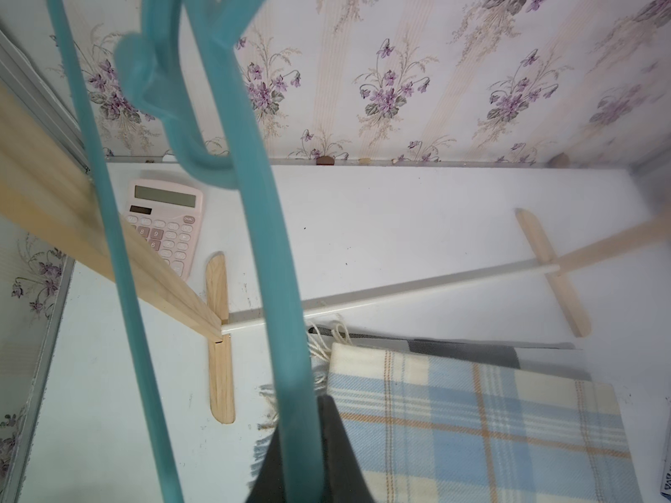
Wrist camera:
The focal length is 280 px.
distance from camera to point (634, 289), in m?
Around 0.574 m.
I need to know if point (355, 132) is closer than 1 m to the camera. Answer yes or no.
Yes.
Is point (560, 418) more than 0.9 m from where the picture was taken? Answer yes or no.
No.
Tell me if point (17, 449) is beyond 0.2 m from the camera. Answer yes or no.
Yes.
How far from the camera would you say point (472, 349) is, in m?
Around 0.461 m.
